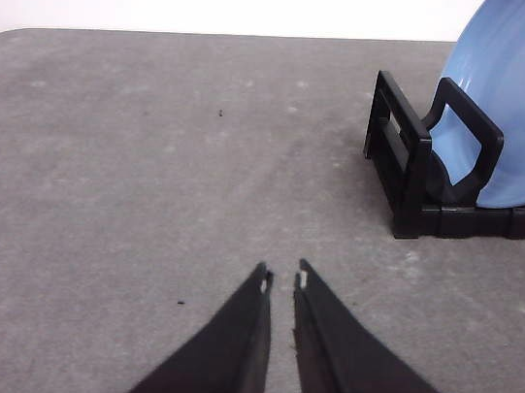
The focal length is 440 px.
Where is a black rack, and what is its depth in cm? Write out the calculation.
Position in the image: (429, 207)
Endpoints: (472, 101), (472, 236)
Size in the image = 236 - 101 = 135 px
Actual size ≈ 9.7 cm
Distance from the camera = focal length · actual size / size in the image = 440 · 9.7 / 135 = 31.6 cm
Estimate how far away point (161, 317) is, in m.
0.246
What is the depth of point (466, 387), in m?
0.219
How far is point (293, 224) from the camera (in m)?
0.319
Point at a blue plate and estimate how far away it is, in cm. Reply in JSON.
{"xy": [515, 58], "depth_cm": 35.9}
